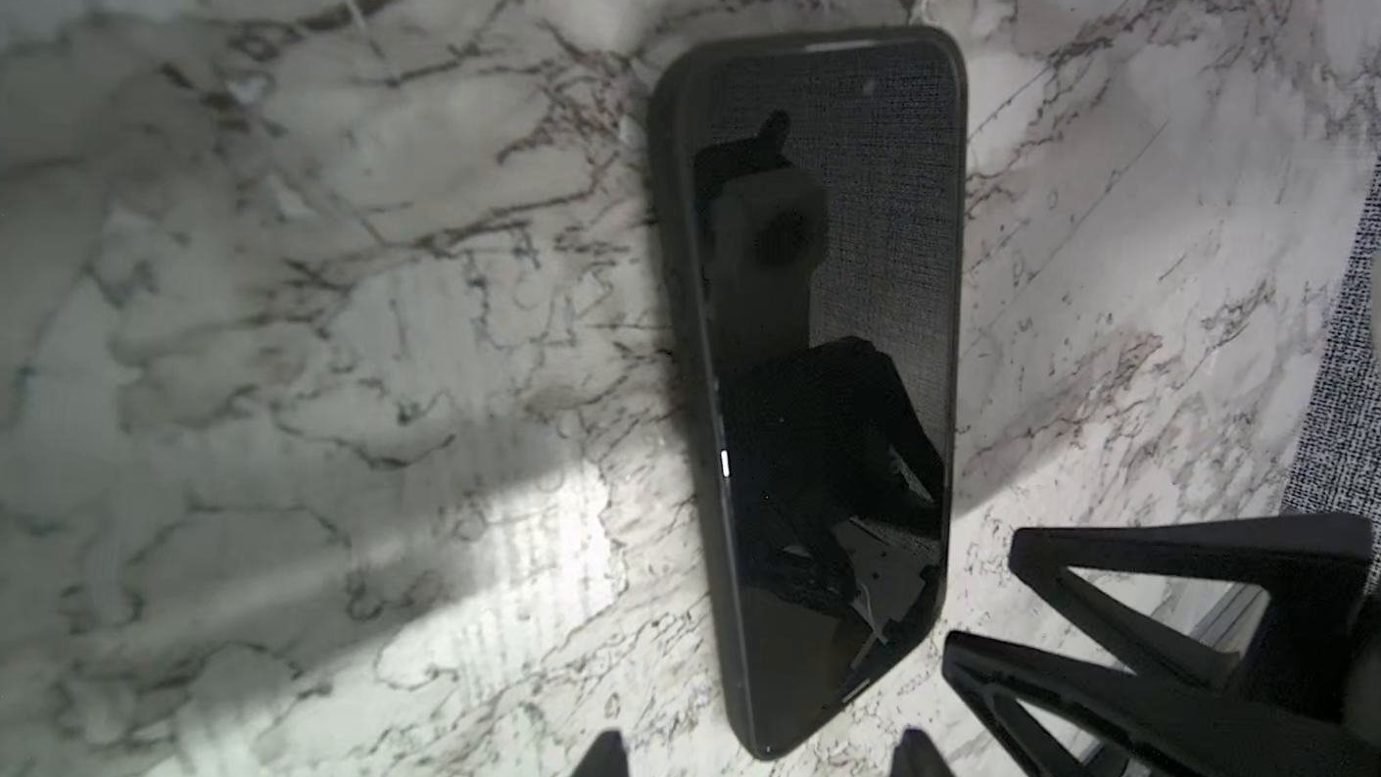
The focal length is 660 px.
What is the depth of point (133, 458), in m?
0.08
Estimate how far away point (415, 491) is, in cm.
10.1
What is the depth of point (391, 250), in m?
0.09
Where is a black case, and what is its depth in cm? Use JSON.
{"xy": [671, 200], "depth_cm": 10.9}
